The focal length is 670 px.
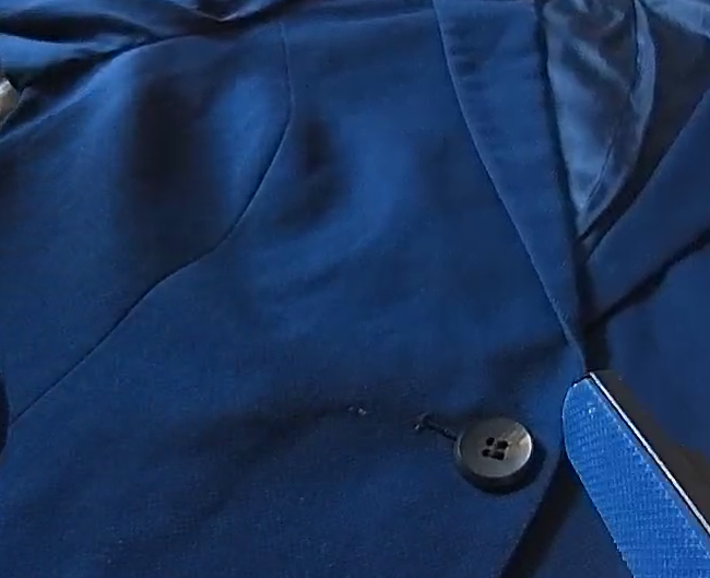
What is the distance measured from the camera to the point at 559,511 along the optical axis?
0.145 metres

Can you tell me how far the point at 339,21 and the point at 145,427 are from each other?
0.247 metres

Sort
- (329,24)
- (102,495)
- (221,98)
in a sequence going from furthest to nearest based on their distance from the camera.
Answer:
(329,24) → (221,98) → (102,495)

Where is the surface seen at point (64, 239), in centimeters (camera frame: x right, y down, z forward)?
(-9.3, -1.4, 20.3)

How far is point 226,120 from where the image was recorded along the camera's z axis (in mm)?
258

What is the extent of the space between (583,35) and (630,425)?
279 mm

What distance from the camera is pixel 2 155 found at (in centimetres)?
23.3

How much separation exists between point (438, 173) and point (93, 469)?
156 mm

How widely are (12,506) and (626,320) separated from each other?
0.173 metres

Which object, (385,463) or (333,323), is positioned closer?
(385,463)

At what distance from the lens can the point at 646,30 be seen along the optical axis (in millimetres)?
320

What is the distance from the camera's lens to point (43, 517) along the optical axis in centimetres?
13.6

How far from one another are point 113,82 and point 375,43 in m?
0.129

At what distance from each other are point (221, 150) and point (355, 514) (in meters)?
0.151

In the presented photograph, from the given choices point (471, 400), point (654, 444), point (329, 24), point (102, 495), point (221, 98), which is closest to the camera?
point (654, 444)

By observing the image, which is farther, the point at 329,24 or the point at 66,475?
the point at 329,24

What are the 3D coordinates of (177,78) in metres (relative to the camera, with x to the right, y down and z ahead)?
(-0.075, -0.089, 0.268)

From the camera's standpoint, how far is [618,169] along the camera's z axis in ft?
0.787

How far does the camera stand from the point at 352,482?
0.150 meters

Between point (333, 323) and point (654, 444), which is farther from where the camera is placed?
point (333, 323)

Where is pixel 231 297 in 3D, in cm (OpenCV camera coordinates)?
(-3.5, 0.3, 19.1)

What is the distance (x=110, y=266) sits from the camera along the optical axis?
19.6cm

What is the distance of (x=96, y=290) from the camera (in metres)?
0.190
